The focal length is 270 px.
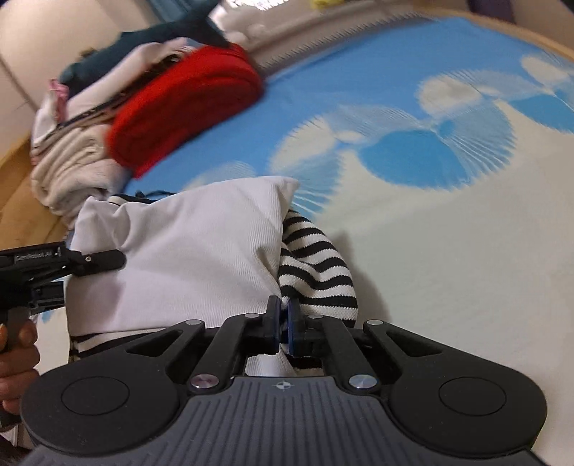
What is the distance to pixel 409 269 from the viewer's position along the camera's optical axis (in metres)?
0.24

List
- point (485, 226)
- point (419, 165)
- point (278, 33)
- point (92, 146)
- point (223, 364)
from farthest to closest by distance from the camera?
point (278, 33)
point (92, 146)
point (419, 165)
point (485, 226)
point (223, 364)

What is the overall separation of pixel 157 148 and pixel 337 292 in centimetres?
89.2

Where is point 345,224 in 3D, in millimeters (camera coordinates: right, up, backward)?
(70, 21, -311)

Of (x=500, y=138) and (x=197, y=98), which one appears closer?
(x=500, y=138)

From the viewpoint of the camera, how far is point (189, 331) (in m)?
0.08

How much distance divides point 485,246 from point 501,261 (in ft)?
0.08

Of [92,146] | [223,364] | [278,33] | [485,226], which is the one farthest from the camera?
[278,33]

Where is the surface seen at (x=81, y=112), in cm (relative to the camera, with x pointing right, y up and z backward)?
(-80.8, 51.4, -73.9)

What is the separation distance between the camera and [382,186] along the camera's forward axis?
12.50 inches

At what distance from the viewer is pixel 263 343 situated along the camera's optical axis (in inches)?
3.57

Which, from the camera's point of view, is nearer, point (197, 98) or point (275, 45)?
point (197, 98)

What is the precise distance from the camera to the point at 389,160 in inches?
13.36

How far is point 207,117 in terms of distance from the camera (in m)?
0.77

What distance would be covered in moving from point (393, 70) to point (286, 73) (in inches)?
17.44

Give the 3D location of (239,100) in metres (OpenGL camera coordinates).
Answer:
(-0.141, 0.436, -0.738)

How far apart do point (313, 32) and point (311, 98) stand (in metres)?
0.69

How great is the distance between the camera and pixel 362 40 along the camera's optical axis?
0.75m

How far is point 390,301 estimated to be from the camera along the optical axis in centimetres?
23.0

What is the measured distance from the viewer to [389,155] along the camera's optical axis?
0.34m

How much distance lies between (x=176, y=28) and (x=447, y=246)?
1.03 meters

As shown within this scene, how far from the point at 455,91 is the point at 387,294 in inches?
16.05

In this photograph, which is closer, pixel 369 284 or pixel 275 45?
pixel 369 284
